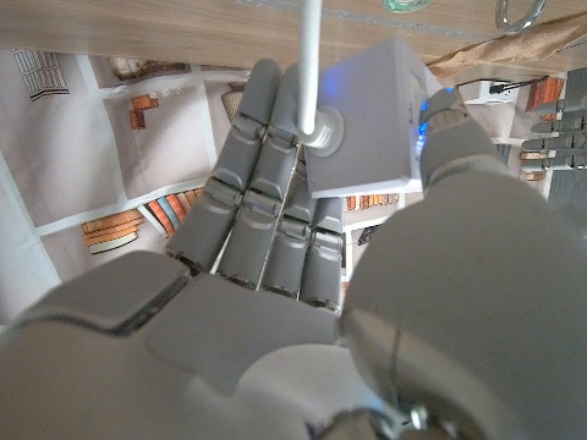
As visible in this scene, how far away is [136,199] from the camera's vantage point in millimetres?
574

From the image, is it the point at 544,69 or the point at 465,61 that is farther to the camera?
the point at 544,69

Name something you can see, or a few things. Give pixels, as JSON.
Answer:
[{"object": "white cord", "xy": [307, 49]}]

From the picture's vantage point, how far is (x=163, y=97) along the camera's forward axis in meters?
0.555

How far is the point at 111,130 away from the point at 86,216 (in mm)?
171

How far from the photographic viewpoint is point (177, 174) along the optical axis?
1.978 ft

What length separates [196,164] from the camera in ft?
2.011

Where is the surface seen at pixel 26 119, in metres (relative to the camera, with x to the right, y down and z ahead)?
(-0.473, -0.165, 0.503)

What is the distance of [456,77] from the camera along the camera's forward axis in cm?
70.0

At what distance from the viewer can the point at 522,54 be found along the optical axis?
1.474 feet

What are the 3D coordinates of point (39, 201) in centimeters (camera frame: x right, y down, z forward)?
(-48.1, -3.2, 53.3)

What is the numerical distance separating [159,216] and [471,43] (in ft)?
2.258

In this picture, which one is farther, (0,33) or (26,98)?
(26,98)

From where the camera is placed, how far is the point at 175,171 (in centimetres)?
59.8

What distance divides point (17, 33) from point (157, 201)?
0.989ft

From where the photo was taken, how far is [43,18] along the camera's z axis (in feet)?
1.225

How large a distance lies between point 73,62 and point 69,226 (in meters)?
0.284

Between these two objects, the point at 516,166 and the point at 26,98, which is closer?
the point at 26,98
